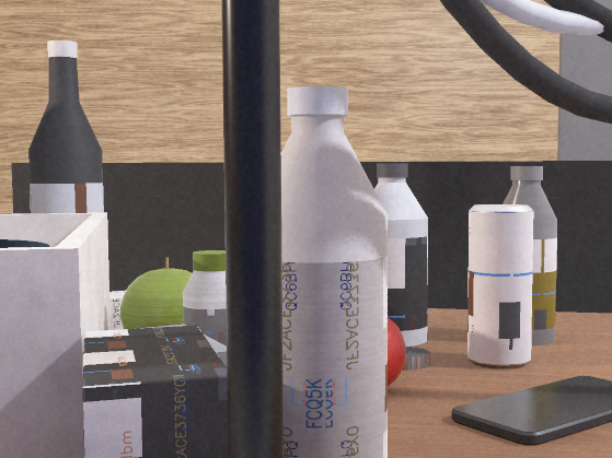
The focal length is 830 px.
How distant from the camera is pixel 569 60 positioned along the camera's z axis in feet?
6.349

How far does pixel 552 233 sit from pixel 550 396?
0.236 meters

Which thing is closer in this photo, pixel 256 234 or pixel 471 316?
pixel 256 234

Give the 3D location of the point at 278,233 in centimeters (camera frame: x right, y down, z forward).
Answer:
(-1.0, 0.2, 30.2)

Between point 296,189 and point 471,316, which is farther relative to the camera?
point 471,316

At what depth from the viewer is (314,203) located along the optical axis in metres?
0.386

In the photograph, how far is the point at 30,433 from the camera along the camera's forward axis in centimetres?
46.2

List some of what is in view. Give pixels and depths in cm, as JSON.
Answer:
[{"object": "bottle", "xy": [332, 309], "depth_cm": 38.6}, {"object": "can", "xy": [499, 285], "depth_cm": 67.0}, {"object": "box", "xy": [154, 417], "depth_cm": 36.0}, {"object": "phone", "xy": [555, 409], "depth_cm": 53.6}]

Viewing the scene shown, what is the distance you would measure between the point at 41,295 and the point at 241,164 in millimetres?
212

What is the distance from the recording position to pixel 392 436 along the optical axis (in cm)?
51.2

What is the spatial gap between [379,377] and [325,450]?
44mm

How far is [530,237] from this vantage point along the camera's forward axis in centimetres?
67.7

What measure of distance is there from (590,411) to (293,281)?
0.255 m

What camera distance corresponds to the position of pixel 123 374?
371 millimetres

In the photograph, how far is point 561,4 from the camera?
389 mm

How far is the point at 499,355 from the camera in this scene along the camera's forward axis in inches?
26.55

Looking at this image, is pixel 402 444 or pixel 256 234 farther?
pixel 402 444

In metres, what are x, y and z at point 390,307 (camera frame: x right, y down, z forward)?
(0.078, 0.073, 0.766)
